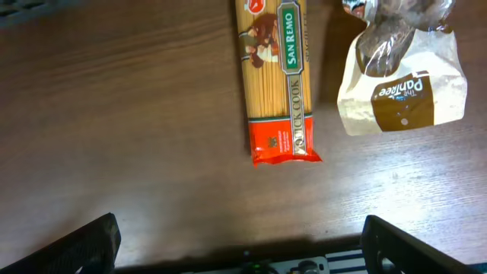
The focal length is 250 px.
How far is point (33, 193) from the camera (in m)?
0.408
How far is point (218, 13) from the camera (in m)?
0.321
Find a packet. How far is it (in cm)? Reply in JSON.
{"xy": [403, 92], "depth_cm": 29.2}
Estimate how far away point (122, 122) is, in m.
0.365
